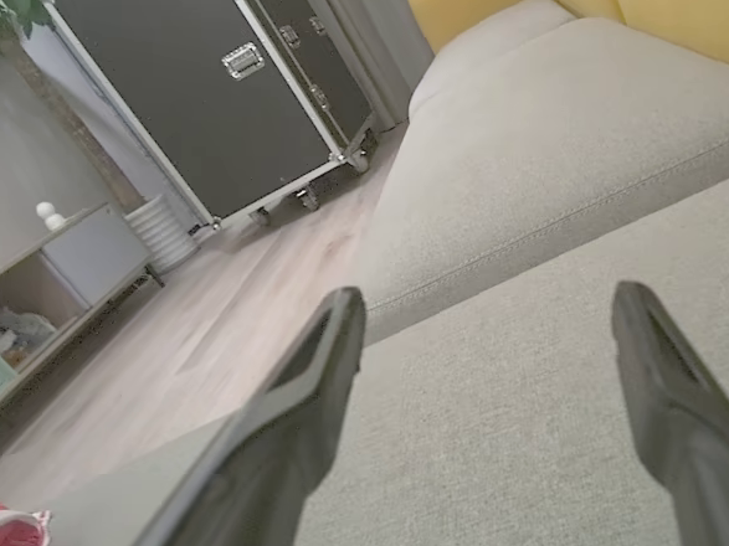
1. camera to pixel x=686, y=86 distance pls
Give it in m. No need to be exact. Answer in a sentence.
The distance from the camera to pixel x=686, y=86 is 0.67 m.
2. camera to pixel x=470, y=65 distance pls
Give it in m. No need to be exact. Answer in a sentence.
The distance from the camera to pixel x=470, y=65 is 1.70 m.
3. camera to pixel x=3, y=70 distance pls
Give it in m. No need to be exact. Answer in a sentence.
The distance from the camera to pixel x=3, y=70 is 3.36 m.
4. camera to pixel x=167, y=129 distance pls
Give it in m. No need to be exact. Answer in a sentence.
The distance from the camera to pixel x=167, y=129 is 2.79 m.
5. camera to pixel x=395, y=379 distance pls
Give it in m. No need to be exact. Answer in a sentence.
The distance from the camera to pixel x=395, y=379 is 0.42 m.
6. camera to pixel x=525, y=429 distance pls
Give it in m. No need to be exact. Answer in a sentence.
The distance from the camera to pixel x=525, y=429 is 0.30 m.
